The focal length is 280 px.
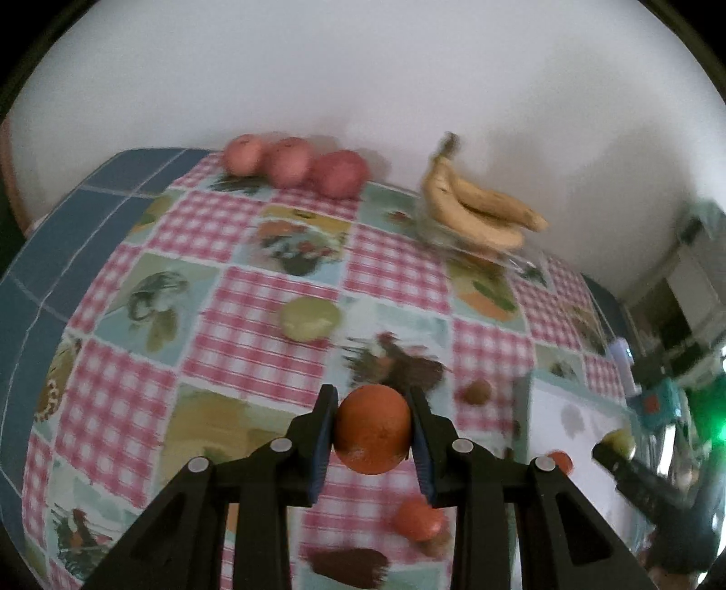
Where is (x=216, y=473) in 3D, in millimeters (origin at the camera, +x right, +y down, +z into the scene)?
(-43, 44, 62)

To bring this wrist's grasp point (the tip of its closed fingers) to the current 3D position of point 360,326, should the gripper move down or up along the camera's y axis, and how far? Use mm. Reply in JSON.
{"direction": "up", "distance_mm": 27}

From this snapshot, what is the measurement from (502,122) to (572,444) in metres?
0.475

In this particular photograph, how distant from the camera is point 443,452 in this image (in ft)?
0.240

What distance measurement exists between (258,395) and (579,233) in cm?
63.0

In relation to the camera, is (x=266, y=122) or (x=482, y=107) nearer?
(x=482, y=107)

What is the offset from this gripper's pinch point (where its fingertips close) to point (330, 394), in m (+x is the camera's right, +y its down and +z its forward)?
(-0.015, -0.005, -0.023)

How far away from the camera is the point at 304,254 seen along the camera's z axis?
298 millimetres

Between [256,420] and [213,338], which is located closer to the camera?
[256,420]

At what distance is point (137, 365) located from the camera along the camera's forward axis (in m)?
0.183

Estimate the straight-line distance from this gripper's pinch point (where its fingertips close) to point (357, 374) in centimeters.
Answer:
11.4

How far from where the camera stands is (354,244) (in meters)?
0.329

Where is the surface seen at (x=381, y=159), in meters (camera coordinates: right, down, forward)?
(0.022, -0.267, 0.411)

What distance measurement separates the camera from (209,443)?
175 mm

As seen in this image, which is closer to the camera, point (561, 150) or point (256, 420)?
point (256, 420)

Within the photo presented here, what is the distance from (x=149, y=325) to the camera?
20.6 centimetres

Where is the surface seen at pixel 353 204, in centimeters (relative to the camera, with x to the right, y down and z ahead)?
(-2.1, -16.8, 38.7)

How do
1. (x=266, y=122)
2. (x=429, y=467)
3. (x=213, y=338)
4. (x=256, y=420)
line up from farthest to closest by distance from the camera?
(x=266, y=122) > (x=213, y=338) > (x=256, y=420) > (x=429, y=467)

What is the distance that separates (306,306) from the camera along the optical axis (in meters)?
0.227

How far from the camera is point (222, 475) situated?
0.062m

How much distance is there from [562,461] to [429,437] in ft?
0.796

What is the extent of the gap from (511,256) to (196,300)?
383 millimetres

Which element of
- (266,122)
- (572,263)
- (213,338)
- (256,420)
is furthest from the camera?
(572,263)

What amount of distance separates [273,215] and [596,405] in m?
0.516

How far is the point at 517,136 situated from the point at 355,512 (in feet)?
1.753

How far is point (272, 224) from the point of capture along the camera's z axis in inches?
12.24

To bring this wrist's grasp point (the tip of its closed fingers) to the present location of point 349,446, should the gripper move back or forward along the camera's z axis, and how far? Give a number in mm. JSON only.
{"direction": "back", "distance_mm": 38}
